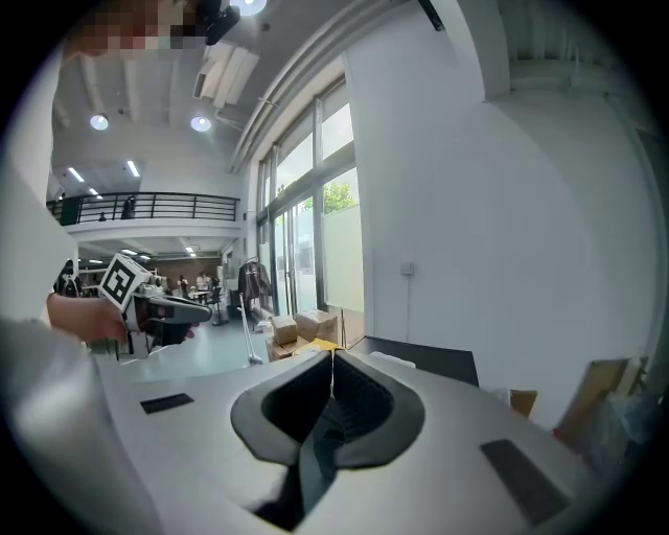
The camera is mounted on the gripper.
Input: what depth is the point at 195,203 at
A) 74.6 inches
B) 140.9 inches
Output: B)
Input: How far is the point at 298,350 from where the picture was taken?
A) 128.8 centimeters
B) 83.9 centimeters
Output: A)
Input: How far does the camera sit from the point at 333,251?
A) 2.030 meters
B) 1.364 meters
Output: A)
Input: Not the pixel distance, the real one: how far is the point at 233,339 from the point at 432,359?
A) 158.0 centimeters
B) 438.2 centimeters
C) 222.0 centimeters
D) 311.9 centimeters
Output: D)
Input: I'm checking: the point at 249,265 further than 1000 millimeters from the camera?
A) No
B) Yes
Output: B)
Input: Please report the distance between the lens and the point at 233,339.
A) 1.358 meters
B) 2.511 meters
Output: B)
